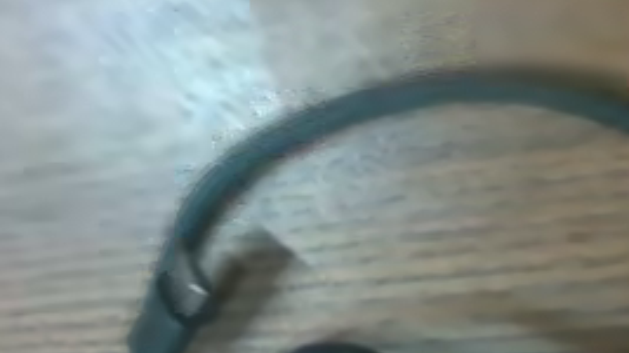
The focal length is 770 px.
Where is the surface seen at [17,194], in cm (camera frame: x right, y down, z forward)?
(-5.1, 0.3, 14.8)

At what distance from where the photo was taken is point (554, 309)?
101 mm

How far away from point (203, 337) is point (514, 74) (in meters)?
0.07

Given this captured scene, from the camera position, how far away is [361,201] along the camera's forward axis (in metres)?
0.11

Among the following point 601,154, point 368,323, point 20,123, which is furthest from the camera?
point 20,123

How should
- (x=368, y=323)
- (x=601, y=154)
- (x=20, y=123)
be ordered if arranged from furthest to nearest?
1. (x=20, y=123)
2. (x=368, y=323)
3. (x=601, y=154)

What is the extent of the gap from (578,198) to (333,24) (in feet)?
0.14

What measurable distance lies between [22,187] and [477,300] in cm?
8.5

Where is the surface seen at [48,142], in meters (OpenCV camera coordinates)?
(-0.044, -0.006, 0.142)

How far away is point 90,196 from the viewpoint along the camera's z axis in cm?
13.9

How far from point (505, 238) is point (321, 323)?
3.4 centimetres

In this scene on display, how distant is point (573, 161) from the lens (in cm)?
9.6

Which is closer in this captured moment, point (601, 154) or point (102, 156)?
point (601, 154)

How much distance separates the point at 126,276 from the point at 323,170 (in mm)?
45

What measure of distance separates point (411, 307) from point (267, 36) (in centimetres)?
4.5

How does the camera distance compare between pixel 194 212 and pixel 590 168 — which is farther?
pixel 194 212

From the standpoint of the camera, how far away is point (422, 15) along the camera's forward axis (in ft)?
0.34

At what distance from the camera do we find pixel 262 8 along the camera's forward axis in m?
0.12

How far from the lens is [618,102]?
92 mm

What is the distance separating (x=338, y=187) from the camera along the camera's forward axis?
0.12 metres

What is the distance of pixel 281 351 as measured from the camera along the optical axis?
0.413 feet

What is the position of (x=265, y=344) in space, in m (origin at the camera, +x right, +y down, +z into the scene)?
(-0.007, 0.027, 0.127)

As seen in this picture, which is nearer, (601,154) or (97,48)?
(601,154)
